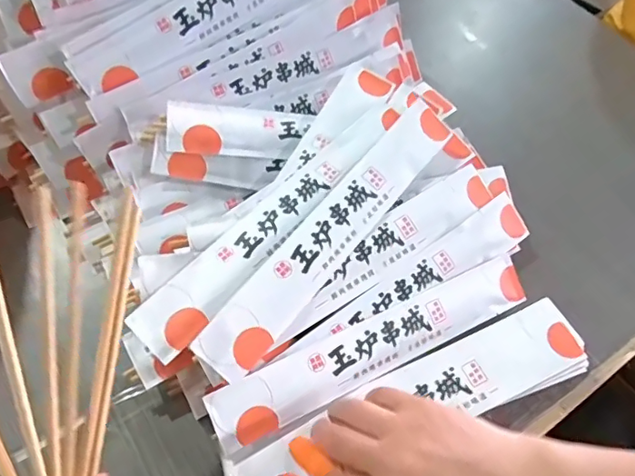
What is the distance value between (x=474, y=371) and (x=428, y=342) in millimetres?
41

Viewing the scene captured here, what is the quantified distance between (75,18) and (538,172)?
0.47m

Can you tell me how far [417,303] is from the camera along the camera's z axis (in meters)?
0.41

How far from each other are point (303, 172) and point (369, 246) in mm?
82

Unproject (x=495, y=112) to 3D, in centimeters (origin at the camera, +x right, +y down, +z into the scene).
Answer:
(20.0, -14.1, 58.0)

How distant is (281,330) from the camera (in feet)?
1.25

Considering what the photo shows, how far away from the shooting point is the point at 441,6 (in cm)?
69.7

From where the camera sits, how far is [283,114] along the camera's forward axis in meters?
0.46

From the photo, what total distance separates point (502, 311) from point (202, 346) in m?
0.25

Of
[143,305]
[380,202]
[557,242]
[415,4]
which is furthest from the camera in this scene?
[415,4]

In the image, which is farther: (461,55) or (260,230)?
(461,55)

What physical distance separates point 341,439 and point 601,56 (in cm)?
54.7

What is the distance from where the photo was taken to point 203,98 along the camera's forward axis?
1.507ft

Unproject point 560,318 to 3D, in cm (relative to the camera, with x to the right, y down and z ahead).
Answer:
(19.9, 6.6, 42.2)

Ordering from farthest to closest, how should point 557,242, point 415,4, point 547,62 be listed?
point 415,4 → point 547,62 → point 557,242

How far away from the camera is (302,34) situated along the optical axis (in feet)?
1.60

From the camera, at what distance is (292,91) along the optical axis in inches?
19.01

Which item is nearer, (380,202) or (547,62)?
(380,202)

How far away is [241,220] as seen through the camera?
0.41m

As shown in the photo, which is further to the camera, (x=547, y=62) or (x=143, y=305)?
(x=547, y=62)

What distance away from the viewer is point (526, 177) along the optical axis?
0.57 meters

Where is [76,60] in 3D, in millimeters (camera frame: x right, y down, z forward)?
(-194, -143, 421)

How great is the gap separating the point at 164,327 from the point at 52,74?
0.23 meters
